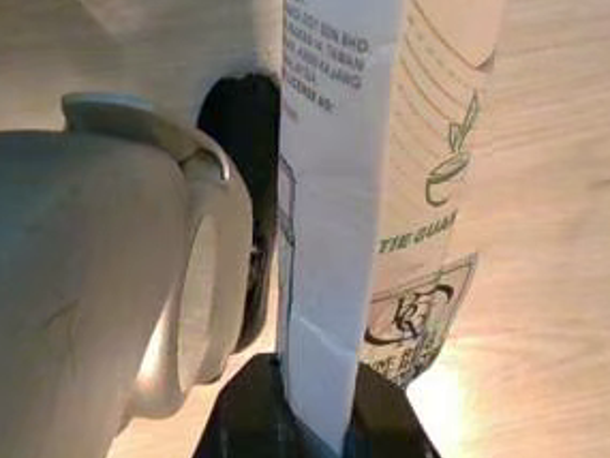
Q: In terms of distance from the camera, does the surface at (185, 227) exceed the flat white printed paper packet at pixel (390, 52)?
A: Yep
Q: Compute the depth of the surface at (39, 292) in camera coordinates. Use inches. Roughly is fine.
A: Approximately 5 in
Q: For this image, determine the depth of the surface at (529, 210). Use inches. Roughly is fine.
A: Approximately 24 in
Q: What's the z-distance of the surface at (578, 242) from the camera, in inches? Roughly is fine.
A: Approximately 24 in
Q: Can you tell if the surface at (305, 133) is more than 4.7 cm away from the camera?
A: Yep
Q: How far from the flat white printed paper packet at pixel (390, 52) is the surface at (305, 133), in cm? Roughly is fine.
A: Approximately 1 cm
